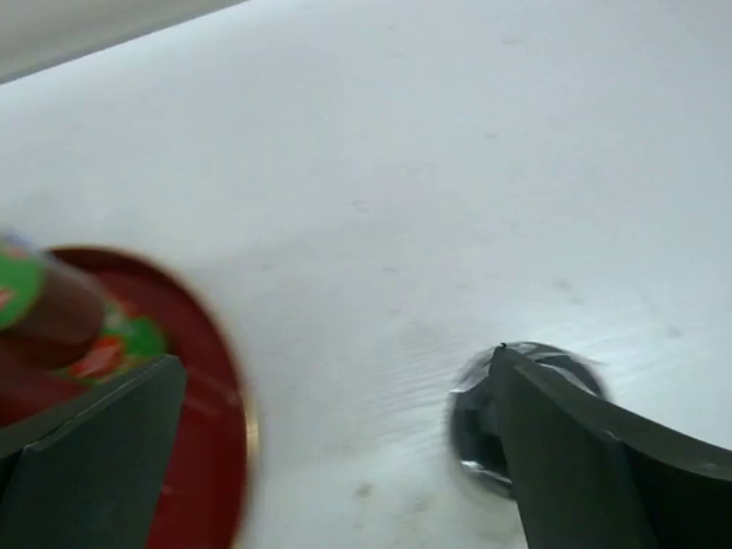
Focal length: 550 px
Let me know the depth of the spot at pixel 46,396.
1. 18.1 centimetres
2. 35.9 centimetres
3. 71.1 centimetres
2.

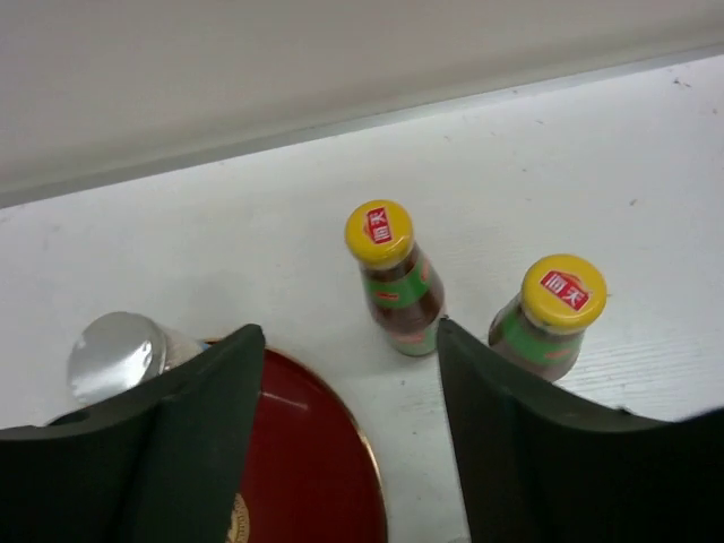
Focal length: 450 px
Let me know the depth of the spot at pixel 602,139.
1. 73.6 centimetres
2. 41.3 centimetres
2.

